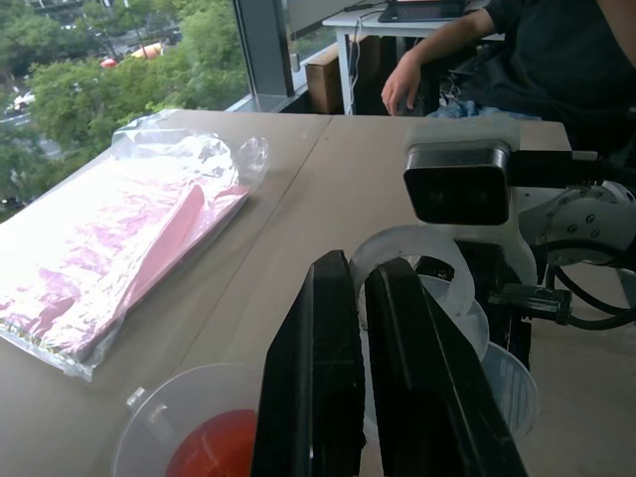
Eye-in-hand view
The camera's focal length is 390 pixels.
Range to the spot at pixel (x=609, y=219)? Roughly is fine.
around 23 centimetres
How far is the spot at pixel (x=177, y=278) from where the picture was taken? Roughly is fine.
around 42 centimetres
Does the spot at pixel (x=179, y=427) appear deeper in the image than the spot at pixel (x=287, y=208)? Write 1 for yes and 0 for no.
0
